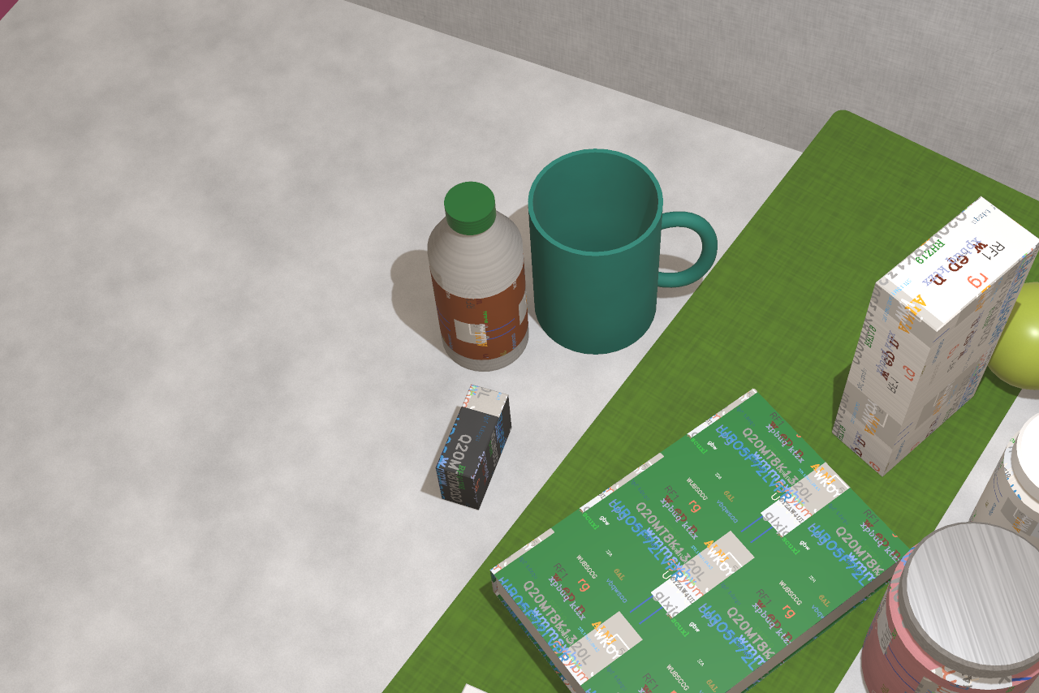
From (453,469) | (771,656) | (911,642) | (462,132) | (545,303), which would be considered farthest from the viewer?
(462,132)

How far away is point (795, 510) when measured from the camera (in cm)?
84.7

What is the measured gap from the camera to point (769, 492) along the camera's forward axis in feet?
2.80

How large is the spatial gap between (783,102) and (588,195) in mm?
483

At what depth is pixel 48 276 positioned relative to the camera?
100.5cm

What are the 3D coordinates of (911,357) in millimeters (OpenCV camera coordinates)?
(215, 6, 785)

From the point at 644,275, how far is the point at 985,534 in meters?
0.27

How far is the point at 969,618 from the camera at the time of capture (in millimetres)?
720

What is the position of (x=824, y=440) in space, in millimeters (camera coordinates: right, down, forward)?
(193, 59, 909)

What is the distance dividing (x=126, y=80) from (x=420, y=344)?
13.42 inches

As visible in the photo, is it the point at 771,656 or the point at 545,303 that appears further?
the point at 545,303

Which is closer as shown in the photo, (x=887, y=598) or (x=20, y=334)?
(x=887, y=598)

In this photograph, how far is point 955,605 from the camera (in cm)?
72.4

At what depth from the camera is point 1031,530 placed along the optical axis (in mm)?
785

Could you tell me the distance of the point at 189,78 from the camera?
109.9cm

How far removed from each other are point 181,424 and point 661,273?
0.33 metres

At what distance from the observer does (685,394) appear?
93.1cm
